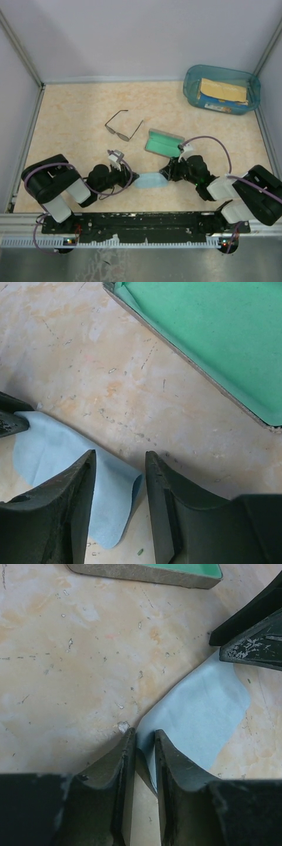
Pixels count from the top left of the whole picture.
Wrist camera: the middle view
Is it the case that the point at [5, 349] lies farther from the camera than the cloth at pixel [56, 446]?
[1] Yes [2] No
[1]
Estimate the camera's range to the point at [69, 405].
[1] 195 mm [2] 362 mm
[1]
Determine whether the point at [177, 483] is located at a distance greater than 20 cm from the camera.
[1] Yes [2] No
[2]
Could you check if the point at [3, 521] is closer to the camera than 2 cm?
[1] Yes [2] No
[2]
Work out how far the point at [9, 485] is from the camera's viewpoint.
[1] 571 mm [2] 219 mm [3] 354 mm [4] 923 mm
[2]
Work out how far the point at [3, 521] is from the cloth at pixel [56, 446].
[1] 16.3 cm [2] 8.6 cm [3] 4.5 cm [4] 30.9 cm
[1]
